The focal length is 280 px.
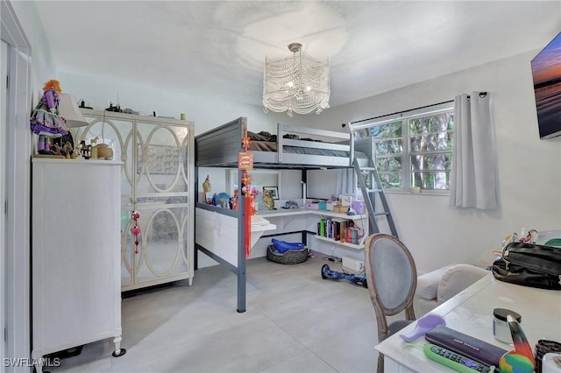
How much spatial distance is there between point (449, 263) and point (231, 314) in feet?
7.92

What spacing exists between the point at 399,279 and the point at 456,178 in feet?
6.48

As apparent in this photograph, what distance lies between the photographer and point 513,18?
2.02 m

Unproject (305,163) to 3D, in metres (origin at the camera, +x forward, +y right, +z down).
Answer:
(2.94, 0.27, -0.25)

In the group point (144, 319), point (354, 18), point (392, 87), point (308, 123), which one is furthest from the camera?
point (308, 123)

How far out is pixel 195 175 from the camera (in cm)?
360

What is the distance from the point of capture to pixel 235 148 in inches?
101

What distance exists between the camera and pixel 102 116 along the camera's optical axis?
108 inches

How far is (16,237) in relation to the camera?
1.56 m

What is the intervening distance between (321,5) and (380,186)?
240 cm

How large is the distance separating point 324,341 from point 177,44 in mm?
2712

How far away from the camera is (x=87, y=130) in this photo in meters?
2.71

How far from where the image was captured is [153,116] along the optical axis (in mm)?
3143

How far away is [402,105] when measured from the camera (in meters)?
3.51

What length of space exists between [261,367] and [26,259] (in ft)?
5.13

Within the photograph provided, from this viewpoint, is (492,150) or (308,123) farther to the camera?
(308,123)

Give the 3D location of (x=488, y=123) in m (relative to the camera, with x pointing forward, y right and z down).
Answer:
(2.77, 2.09, -0.63)

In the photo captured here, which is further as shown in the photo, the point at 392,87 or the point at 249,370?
the point at 392,87

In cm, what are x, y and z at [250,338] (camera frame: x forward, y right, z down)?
(212, -23, 117)

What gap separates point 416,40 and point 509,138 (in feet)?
4.45

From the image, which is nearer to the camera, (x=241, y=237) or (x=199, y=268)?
(x=241, y=237)

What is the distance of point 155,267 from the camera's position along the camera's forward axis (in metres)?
3.02

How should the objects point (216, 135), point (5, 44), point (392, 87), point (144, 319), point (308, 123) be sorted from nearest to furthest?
point (5, 44) → point (144, 319) → point (216, 135) → point (392, 87) → point (308, 123)
